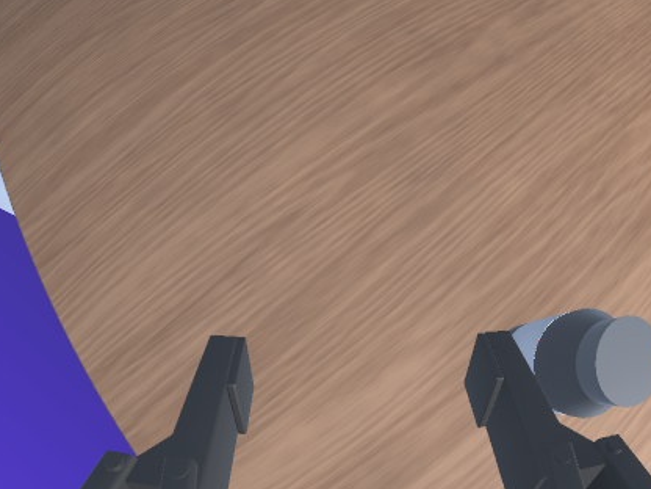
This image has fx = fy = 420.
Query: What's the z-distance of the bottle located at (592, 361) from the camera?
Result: Approximately 11.2 centimetres.
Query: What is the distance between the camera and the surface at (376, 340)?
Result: Approximately 20.2 centimetres.
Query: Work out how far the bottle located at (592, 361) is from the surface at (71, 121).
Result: Approximately 32.3 centimetres.
